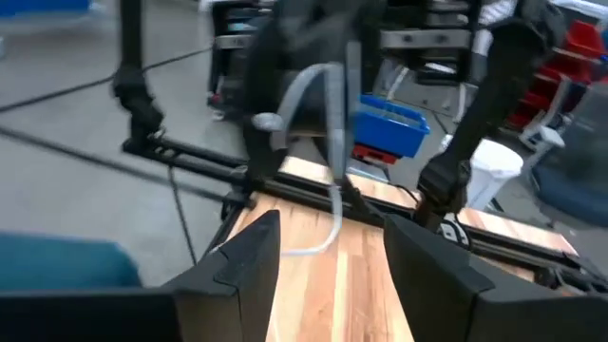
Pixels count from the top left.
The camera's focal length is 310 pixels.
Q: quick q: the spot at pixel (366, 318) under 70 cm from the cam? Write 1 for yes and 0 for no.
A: 1
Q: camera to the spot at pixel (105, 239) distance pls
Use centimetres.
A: Around 132.9 cm
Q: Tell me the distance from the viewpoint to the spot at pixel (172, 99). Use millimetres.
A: Around 2631 mm
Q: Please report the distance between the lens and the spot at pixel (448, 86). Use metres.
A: Around 0.202 m
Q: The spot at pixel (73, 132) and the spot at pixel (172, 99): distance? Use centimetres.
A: Around 86.4 cm
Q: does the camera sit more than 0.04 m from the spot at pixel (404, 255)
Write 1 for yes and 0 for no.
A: 1
